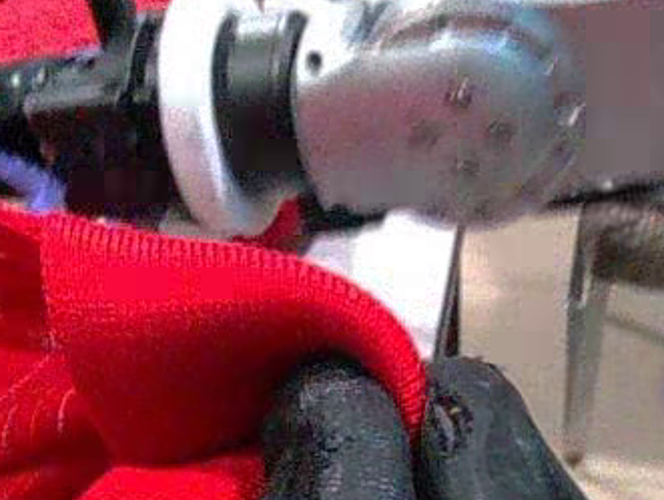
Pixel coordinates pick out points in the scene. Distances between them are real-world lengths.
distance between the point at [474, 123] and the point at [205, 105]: 6 centimetres
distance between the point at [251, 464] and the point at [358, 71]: 11 centimetres
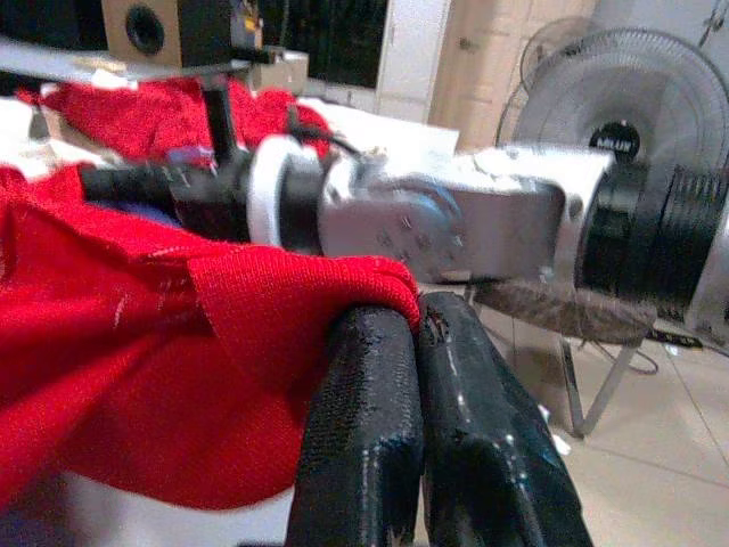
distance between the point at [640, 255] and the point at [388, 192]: 10 centimetres
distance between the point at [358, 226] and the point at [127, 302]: 10 centimetres
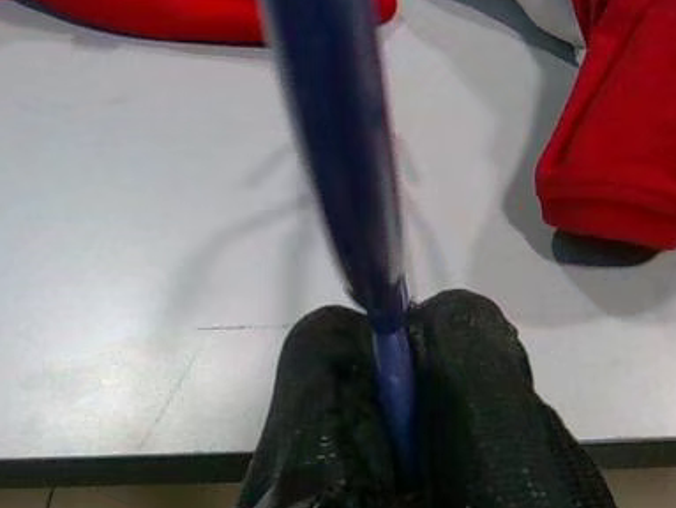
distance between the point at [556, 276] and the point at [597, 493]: 18 centimetres
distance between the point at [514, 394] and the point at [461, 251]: 17 centimetres
